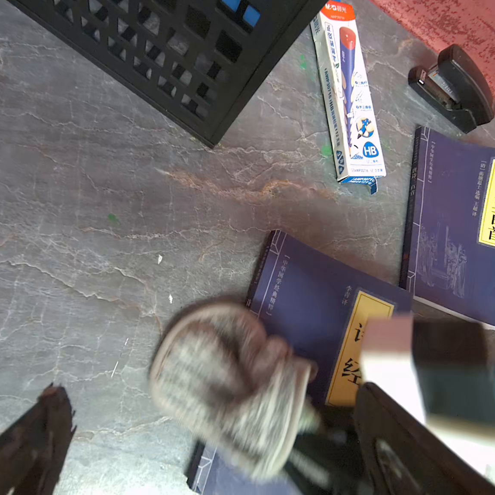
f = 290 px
[request] Keeping the grey fluffy cloth at 230,379 where it is, which way must the book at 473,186 be moved to reach it, right or left?
[reply] left
[request] Which way in the image, up or down, should the robot move the book to put it at the grey fluffy cloth at 230,379?
[reply] down
[request] If the grey fluffy cloth at 230,379 stays put, does the book need a nudge closer to the camera or farther from the camera to meet it?
[reply] closer
